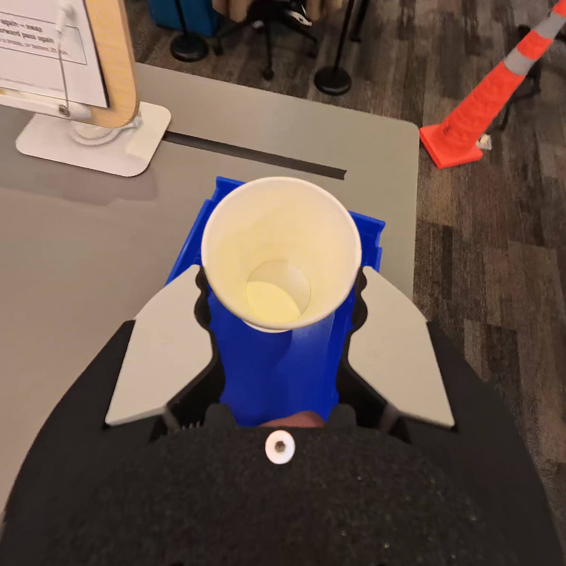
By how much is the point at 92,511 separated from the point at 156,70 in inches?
26.96

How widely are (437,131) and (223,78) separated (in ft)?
4.427

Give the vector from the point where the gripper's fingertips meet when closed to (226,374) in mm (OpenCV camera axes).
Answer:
(-74, 130, 170)

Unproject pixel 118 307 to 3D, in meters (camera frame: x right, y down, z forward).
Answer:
(-0.232, 0.035, 0.334)

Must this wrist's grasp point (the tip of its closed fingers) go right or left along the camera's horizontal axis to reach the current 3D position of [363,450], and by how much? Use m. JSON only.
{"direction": "right", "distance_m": 0.017}

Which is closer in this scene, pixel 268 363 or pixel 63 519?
pixel 63 519

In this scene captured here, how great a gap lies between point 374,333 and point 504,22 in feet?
10.648

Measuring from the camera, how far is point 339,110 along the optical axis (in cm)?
48.0

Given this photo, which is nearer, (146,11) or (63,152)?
(63,152)

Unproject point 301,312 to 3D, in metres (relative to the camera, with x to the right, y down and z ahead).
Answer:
(0.014, 0.023, 0.181)

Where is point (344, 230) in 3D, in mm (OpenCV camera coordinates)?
(36, -31, 140)

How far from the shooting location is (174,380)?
66 millimetres

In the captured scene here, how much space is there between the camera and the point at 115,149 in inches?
16.24

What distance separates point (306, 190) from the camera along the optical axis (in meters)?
0.143

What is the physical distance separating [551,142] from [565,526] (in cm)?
201.5

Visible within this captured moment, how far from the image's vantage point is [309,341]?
1.094 feet

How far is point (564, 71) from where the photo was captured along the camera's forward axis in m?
1.738

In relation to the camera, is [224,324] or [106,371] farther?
[224,324]

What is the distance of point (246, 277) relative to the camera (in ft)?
0.593

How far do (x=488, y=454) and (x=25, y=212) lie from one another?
567 mm

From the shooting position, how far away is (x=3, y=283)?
13.16 inches

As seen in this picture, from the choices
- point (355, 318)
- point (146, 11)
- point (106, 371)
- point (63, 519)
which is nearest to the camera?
point (63, 519)

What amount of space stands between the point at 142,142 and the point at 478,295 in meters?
1.449

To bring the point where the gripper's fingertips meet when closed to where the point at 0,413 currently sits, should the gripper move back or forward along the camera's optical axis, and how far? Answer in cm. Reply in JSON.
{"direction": "forward", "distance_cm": 14.3}

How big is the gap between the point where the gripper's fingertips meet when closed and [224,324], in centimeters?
21.8

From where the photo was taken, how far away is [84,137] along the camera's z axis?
16.10 inches

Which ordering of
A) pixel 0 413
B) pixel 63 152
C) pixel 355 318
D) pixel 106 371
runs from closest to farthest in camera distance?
pixel 106 371, pixel 355 318, pixel 0 413, pixel 63 152
